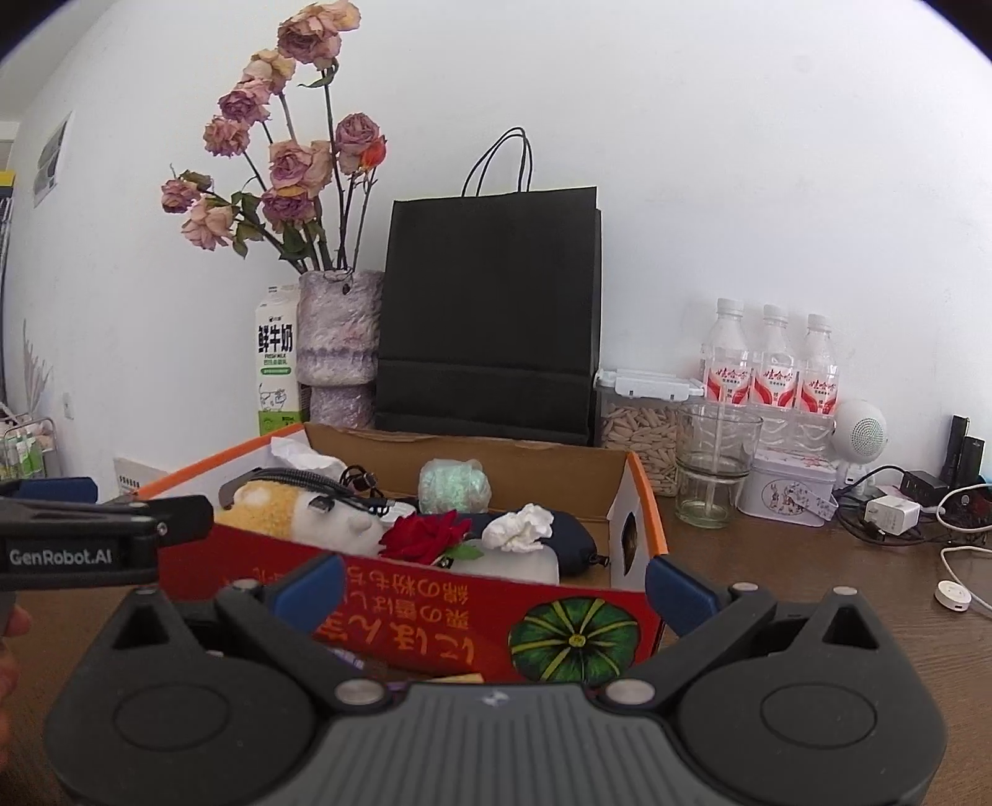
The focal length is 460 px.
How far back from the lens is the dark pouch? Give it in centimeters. 32.4 cm, roughly.
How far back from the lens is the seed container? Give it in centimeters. 47.0 cm, roughly.
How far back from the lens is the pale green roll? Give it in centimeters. 36.6 cm, roughly.
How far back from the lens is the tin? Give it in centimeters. 41.1 cm, roughly.
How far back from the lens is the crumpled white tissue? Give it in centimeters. 25.9 cm, roughly.
